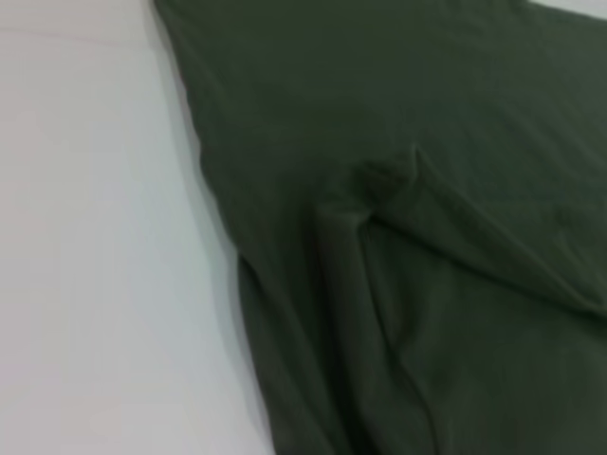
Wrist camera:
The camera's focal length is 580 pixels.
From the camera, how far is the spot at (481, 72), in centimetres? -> 43.1 centimetres
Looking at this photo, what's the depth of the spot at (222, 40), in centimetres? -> 33.8 centimetres
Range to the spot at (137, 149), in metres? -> 0.266 metres
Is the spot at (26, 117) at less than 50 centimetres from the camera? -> yes
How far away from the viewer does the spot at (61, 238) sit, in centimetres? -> 22.4 centimetres
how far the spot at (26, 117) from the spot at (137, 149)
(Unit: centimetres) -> 4.8 centimetres
